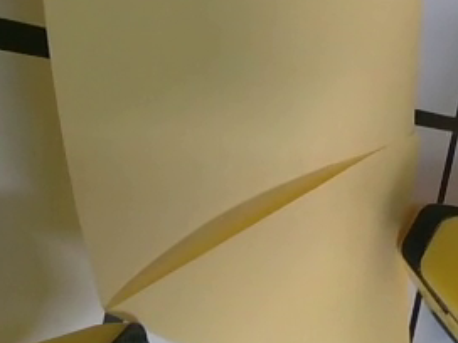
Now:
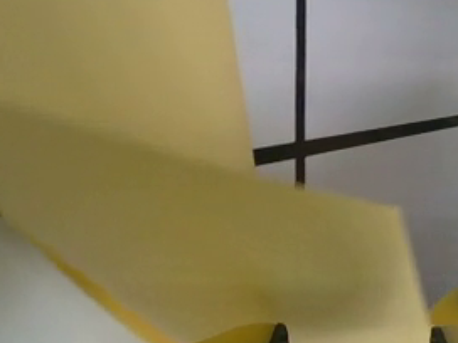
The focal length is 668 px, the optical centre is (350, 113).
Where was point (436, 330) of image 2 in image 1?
on the gripper
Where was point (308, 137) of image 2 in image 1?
out of view
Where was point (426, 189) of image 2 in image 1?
out of view
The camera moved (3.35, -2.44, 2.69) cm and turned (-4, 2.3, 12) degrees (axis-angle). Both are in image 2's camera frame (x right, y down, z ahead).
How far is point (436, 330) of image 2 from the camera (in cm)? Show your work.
In image 1: it moves with the camera, so can't triangulate
Depth by eye ≈ 8.8 cm
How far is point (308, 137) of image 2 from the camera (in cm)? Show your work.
In image 1: out of view, so can't triangulate
Depth by eye ≈ 16.3 cm
